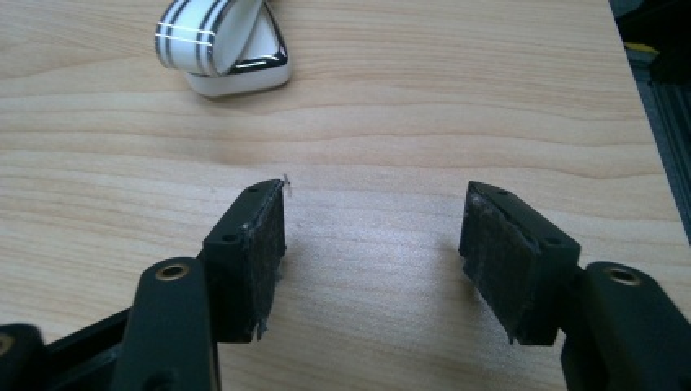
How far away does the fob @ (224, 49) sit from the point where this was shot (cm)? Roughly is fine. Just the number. 11
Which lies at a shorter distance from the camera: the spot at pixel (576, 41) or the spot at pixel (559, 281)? spot at pixel (559, 281)
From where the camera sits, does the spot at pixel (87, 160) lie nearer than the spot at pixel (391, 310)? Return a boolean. false
